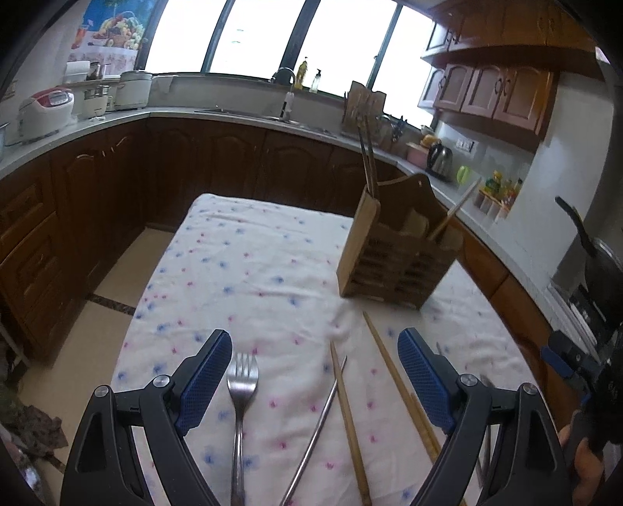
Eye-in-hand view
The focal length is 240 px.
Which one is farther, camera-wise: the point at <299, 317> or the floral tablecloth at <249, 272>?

The floral tablecloth at <249, 272>.

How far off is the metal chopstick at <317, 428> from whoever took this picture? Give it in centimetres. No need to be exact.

Around 17 centimetres.

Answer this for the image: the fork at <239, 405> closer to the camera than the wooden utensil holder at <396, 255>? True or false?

True.

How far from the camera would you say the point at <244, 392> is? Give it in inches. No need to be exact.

Around 7 inches.

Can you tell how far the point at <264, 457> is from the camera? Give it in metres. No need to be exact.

Around 0.14 metres.

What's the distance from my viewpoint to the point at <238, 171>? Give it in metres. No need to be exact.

Around 1.14 metres.

